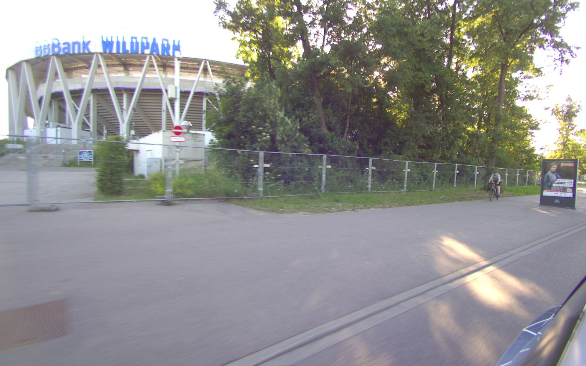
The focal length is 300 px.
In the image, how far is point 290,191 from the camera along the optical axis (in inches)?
526

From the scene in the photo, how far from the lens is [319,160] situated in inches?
629

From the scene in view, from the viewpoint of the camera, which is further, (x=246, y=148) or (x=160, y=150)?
(x=160, y=150)

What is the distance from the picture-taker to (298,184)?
14073mm

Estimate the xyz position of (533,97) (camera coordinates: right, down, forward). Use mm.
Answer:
(26707, -8637, 33111)

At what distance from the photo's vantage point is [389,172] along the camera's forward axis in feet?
69.0

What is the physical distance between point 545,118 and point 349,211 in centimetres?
3827

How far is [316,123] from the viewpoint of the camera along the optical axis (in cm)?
1705

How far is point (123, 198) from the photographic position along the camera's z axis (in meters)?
10.8

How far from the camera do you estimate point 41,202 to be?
9789mm

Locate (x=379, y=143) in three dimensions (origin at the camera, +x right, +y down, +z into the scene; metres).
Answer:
(6.83, -2.61, 22.89)

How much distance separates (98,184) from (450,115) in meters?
24.7

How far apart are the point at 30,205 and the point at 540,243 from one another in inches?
539

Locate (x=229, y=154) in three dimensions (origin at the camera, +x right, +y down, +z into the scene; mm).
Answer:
(-2774, -1136, 14138)

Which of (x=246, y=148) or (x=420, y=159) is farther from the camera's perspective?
(x=420, y=159)

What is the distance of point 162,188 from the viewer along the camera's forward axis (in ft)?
36.8

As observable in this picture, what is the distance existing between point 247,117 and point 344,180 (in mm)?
7209

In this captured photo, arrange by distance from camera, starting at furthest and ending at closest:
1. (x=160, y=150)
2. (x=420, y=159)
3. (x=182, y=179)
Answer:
(x=420, y=159) → (x=160, y=150) → (x=182, y=179)

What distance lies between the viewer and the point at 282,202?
11085mm

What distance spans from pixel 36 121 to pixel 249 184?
2766 inches

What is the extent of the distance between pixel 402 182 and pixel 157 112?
67.3 meters

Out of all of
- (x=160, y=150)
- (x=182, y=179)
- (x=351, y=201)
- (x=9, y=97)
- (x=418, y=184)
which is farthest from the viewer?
(x=9, y=97)

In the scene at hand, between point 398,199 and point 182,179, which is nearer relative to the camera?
point 182,179
